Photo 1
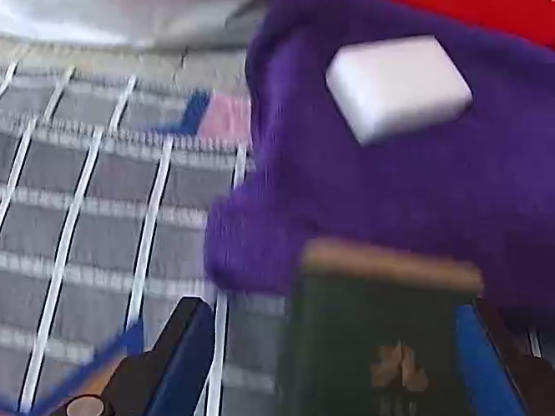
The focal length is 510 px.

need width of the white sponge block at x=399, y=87 roughly 59 mm
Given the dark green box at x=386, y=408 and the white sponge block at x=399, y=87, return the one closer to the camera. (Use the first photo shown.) the dark green box
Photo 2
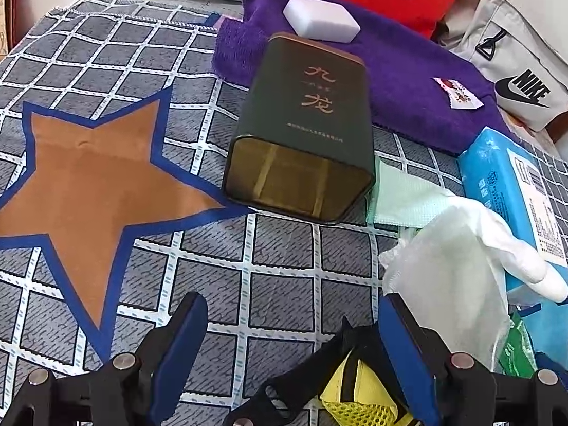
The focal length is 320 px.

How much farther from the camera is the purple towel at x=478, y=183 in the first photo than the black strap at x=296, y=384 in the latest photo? 160 mm
